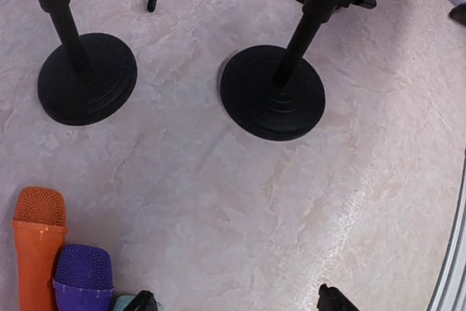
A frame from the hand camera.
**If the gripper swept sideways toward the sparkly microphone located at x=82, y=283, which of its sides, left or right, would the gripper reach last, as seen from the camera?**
left

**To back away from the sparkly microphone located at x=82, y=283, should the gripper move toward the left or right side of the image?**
right

